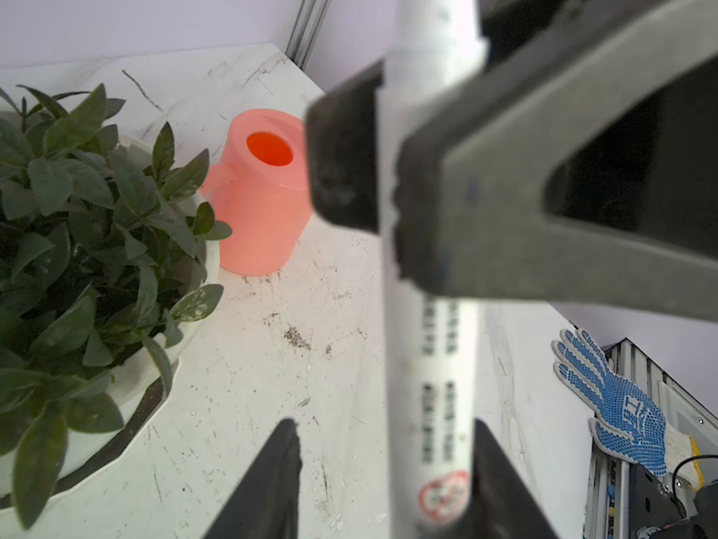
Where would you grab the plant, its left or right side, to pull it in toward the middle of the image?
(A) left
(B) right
(B) right

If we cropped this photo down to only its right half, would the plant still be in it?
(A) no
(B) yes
(A) no

